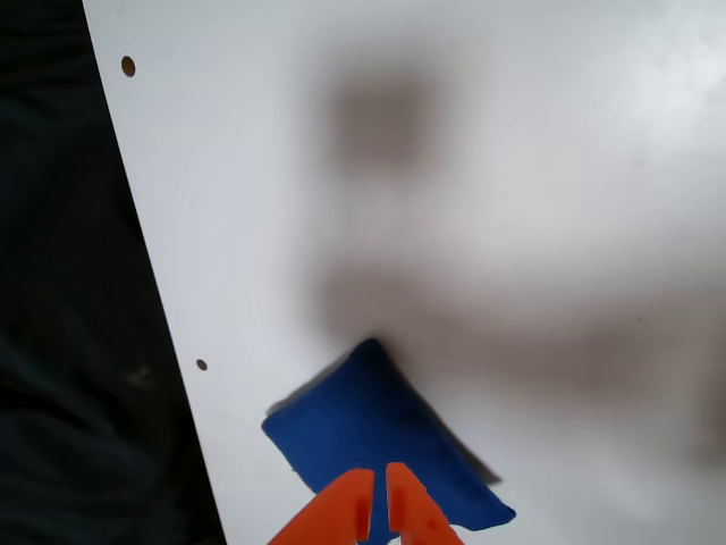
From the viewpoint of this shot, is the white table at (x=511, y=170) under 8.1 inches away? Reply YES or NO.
YES
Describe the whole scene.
A white board or tabletop with a couple of small holes near its left edge fills most of the view, and soft shadows fall across it. A blue fabric piece lies near the bottom, where two orange gripper fingers meet it. Dark, crumpled-looking material lies beyond the left edge.
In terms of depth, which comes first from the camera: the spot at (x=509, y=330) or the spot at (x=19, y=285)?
spot at (x=509, y=330)
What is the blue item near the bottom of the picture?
It looks like a small fabric beanbag.
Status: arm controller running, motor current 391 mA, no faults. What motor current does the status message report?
391 mA
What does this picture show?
An orange gripper is reaching toward a blue fabric object on a white surface, with dark material off to the left.
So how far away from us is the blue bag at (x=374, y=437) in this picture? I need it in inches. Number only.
7.7
